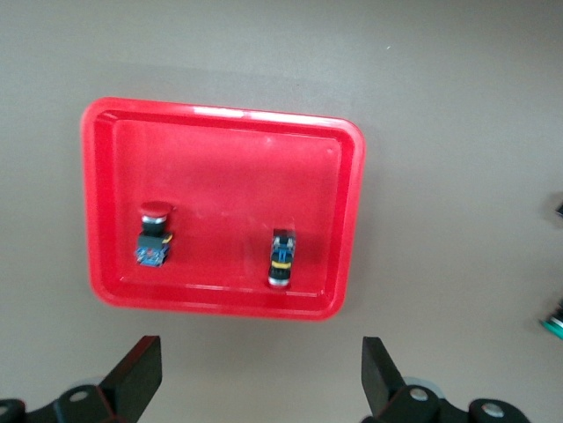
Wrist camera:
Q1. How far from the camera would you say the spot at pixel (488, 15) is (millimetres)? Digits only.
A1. 397

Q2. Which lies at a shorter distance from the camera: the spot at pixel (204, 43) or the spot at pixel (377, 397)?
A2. spot at pixel (377, 397)

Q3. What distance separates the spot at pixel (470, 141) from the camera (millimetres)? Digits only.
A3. 432

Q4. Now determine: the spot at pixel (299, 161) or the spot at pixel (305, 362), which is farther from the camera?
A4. spot at pixel (305, 362)

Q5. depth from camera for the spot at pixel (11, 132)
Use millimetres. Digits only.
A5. 415

